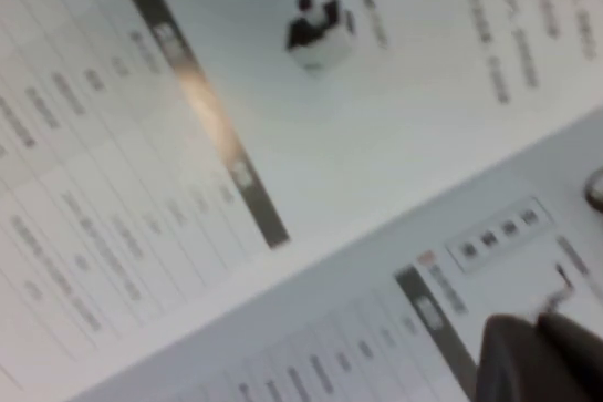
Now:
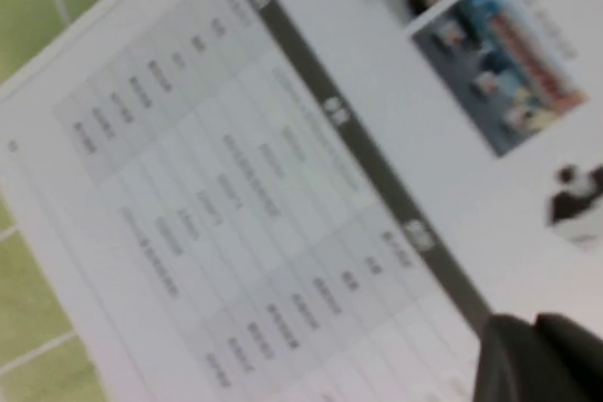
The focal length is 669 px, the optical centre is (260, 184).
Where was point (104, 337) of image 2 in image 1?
out of view
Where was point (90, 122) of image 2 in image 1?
out of view
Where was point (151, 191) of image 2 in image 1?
out of view
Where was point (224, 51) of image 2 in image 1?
out of view
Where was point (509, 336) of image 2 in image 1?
on the gripper
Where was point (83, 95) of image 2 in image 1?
out of view
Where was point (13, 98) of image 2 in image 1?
out of view
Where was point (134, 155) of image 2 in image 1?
out of view
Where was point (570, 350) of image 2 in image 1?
on the gripper
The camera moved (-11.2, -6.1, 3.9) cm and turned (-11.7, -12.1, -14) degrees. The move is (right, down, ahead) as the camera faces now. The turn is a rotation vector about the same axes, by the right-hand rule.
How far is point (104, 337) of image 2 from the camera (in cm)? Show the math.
Same point in image 1: out of view, so can't triangulate
Depth ≈ 23.7 cm
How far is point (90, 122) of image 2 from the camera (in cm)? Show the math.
Same point in image 1: out of view, so can't triangulate
Depth ≈ 25.5 cm
